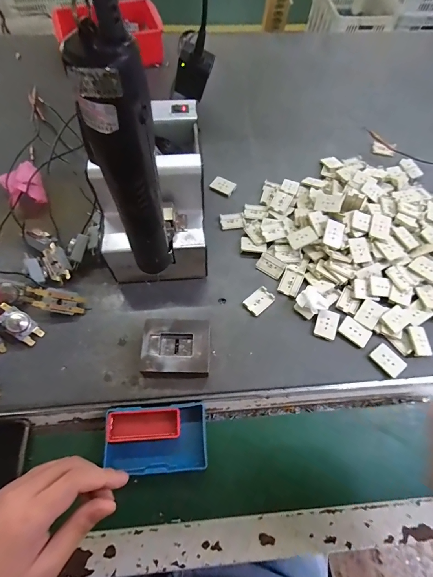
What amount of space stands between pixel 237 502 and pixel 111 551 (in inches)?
7.22

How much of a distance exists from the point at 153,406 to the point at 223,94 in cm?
55.8

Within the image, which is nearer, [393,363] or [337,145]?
[393,363]

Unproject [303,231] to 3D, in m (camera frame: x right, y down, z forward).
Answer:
(0.125, -0.082, 0.451)

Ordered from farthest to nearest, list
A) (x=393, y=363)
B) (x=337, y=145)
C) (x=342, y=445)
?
(x=337, y=145), (x=342, y=445), (x=393, y=363)

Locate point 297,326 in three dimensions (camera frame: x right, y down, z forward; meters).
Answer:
(0.107, 0.051, 0.413)

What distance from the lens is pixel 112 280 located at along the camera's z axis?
43.2 centimetres

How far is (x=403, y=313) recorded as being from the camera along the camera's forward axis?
41.3 cm

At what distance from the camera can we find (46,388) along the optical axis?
36.8cm

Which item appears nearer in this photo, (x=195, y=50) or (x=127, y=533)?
(x=127, y=533)

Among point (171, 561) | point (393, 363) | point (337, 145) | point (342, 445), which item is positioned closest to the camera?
point (171, 561)

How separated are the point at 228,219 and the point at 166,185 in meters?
0.129

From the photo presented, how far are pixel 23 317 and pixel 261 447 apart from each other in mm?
375

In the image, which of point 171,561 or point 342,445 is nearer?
point 171,561

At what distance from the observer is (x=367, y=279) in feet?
1.406

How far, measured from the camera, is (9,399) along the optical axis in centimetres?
35.8

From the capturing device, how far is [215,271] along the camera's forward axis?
44.8cm

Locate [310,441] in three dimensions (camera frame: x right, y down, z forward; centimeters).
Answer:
(13.7, 22.2, 45.3)

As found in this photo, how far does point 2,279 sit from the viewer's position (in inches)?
15.39

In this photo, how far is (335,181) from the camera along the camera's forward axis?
0.511 meters

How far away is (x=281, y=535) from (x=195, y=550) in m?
0.093

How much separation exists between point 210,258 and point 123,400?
0.724ft

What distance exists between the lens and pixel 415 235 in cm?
46.1
